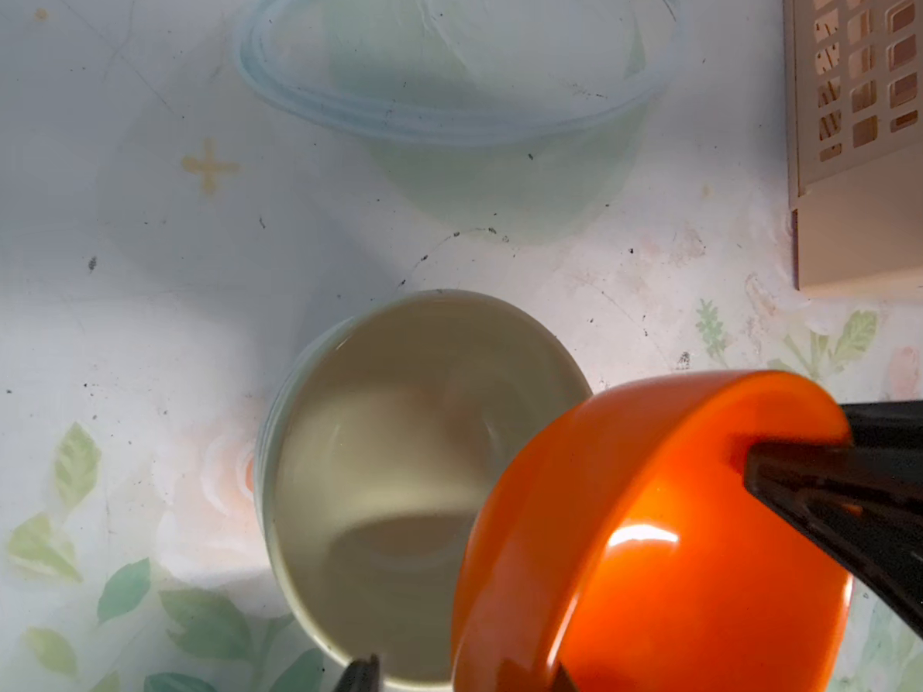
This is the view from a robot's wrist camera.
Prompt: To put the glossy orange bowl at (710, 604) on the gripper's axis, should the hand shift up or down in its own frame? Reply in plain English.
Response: Shift down.

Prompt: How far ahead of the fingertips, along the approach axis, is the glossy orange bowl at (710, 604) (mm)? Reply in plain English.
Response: 36mm more.

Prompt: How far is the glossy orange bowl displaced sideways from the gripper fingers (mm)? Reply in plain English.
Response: Estimate: 69mm to the right.

